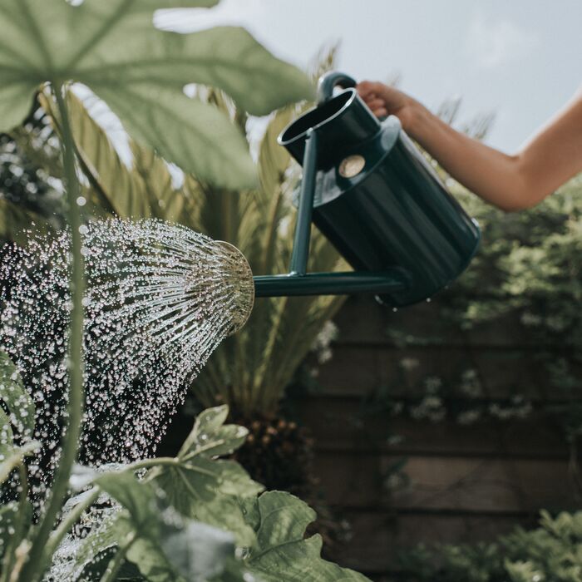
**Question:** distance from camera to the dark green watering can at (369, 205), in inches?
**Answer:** 59.2 in

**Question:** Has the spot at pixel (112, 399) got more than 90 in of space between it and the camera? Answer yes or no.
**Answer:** no

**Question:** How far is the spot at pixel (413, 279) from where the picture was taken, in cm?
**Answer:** 151.2 cm

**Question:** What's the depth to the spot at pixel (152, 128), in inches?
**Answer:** 45.7 in

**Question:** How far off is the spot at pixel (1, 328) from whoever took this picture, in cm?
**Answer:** 129.8 cm

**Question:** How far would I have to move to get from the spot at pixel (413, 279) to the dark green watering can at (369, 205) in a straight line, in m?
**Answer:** 0.129 m

